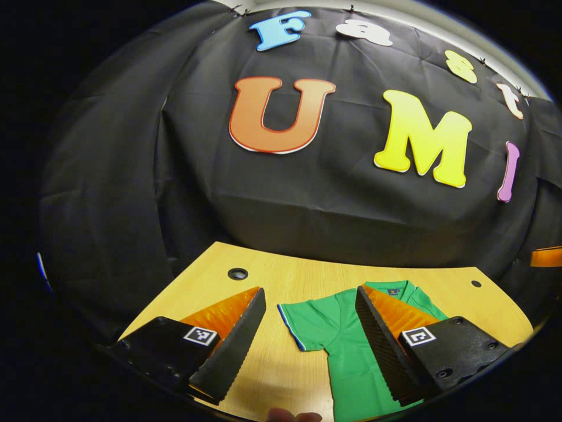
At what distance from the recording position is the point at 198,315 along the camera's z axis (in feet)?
0.314

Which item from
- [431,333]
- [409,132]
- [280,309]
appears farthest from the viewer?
[409,132]

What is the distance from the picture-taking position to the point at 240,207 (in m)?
0.542

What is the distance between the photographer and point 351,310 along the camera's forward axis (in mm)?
334

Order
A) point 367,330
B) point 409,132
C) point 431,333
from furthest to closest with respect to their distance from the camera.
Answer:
point 409,132 → point 367,330 → point 431,333

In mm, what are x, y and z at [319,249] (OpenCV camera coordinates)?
(112, 133, 540)

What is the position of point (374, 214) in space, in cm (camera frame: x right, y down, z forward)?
(25.7, 0.9, 47.1)

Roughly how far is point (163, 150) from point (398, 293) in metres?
0.858

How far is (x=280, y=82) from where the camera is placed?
1.439 feet

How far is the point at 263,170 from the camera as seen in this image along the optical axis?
0.506m

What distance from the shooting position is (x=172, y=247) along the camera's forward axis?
614 mm

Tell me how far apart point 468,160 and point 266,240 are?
0.726 metres

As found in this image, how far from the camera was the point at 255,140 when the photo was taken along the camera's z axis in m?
0.490

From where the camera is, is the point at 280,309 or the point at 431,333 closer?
the point at 431,333

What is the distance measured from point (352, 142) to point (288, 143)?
172 millimetres

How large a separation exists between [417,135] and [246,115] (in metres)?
0.496

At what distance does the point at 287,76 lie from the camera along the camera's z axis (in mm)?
430

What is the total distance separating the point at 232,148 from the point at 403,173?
0.490 metres

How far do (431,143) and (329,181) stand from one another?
0.338 m

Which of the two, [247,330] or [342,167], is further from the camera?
[342,167]

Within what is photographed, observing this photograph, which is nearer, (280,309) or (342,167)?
(280,309)

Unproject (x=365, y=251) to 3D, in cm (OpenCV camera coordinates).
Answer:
(25.2, 14.1, 51.1)

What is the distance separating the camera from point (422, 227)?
0.444 m
